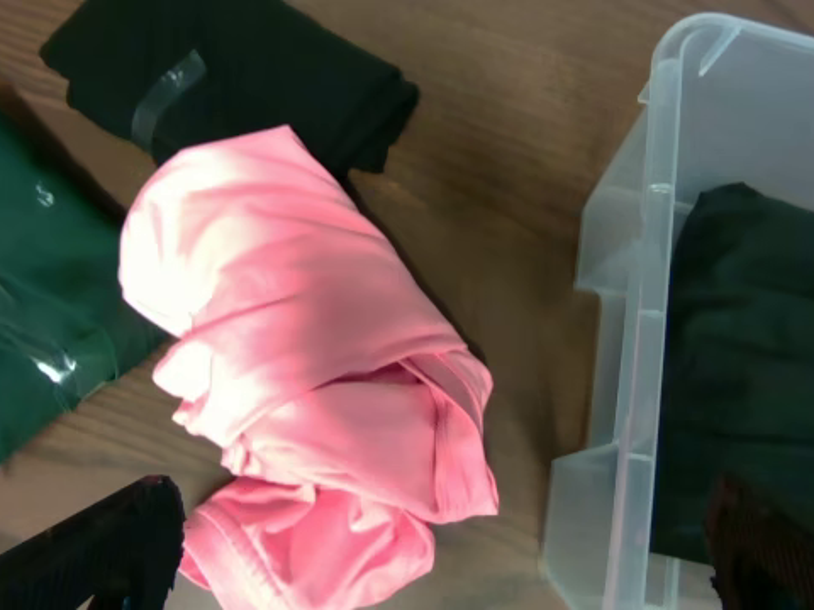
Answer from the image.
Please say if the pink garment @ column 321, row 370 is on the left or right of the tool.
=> Left
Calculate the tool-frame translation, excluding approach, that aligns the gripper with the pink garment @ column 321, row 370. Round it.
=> 0.05m left, 0.06m down
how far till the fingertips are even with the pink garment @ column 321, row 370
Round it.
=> 0.14m
